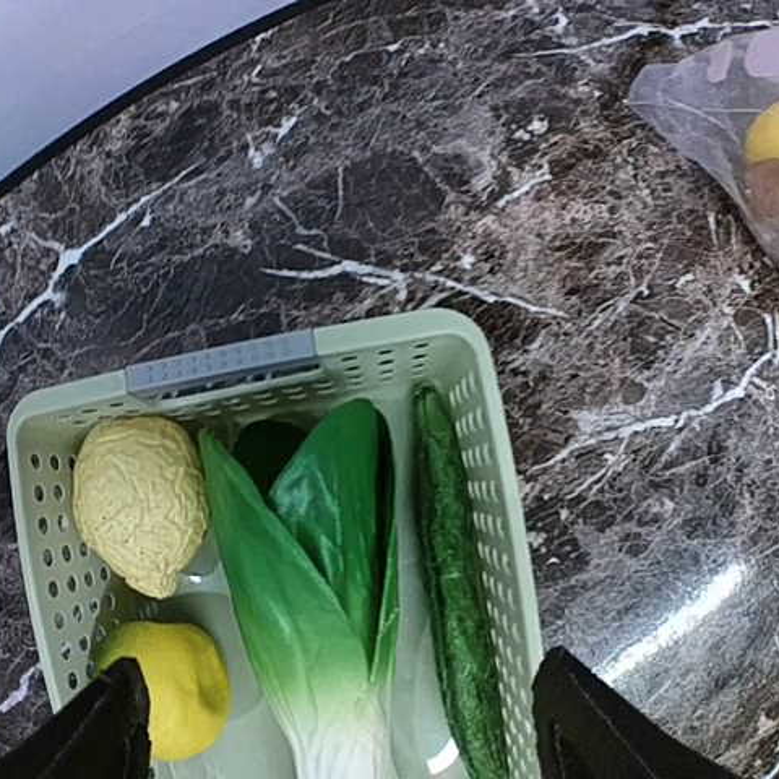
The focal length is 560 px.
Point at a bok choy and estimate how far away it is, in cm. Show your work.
Position in the image: (305, 542)
Edges: (236, 609), (397, 586)
Size in pixels = √((397 − 236)² + (609 − 586)²) = 163 px
Actual size ≈ 6.6 cm
Depth = focal length × actual size / size in pixels = 560 × 6.6 / 163 = 22.7 cm
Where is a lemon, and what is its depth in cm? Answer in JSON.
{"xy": [179, 658], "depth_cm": 22.6}
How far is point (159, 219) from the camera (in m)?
0.320
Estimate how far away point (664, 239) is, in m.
0.287
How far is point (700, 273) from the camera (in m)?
0.282
